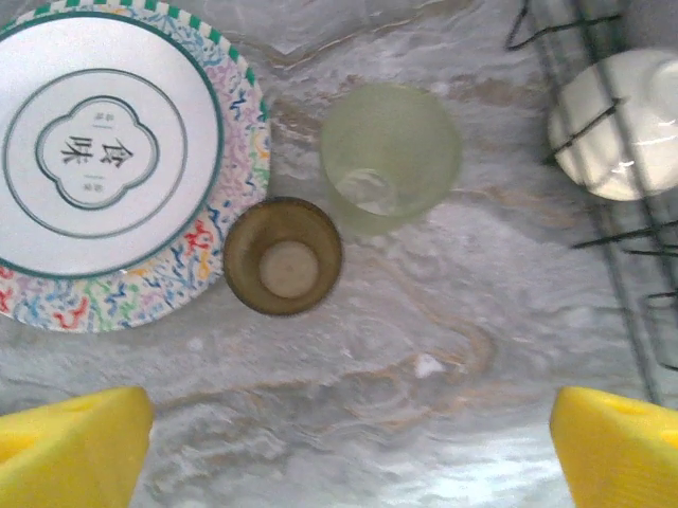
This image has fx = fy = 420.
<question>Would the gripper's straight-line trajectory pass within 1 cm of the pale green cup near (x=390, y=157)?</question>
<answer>no</answer>
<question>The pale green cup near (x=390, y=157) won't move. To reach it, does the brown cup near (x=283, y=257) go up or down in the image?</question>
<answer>up</answer>
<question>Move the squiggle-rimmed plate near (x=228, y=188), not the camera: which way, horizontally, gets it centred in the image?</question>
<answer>right</answer>
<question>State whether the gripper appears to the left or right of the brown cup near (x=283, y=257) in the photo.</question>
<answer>right</answer>
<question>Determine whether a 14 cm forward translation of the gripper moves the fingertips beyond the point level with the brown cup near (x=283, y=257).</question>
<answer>no</answer>
